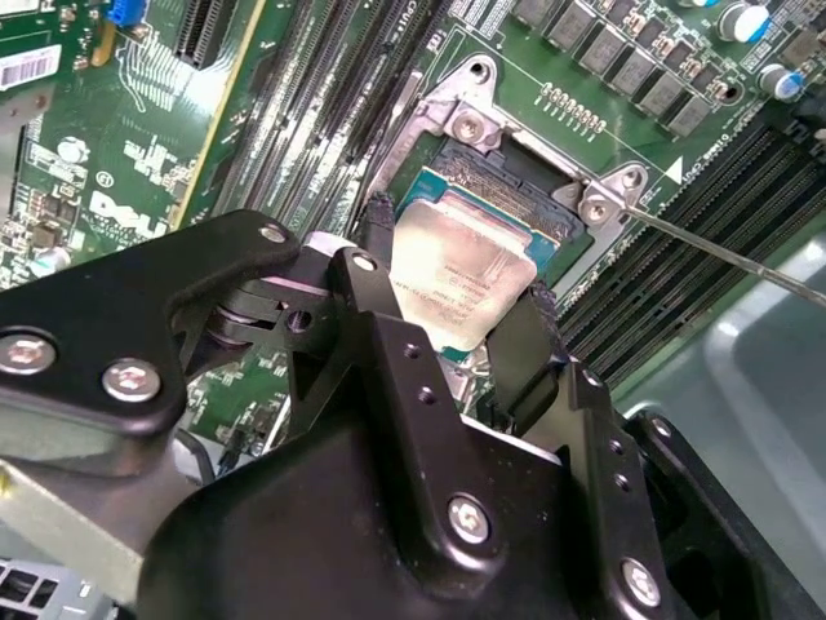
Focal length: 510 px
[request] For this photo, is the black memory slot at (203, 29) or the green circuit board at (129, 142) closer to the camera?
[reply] The black memory slot.
